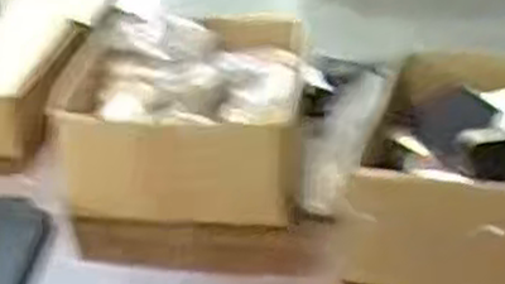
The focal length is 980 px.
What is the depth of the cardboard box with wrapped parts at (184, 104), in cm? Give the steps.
Edge pixels: (48, 109), (302, 109)
True span ≈ 29.1 cm
Span in pixels = 302 − 48 = 254 px
Distance = focal length × true span / span in pixels = 980 × 29.1 / 254 = 112.3 cm
